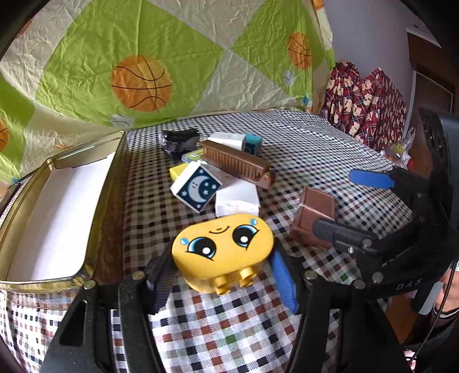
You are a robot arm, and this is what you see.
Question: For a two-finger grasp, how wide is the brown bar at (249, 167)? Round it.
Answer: About 3 centimetres, judging by the image.

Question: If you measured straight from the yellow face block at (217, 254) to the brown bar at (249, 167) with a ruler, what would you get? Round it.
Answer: Just about 10 centimetres.

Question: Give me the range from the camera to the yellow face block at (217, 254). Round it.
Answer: Around 9 centimetres.

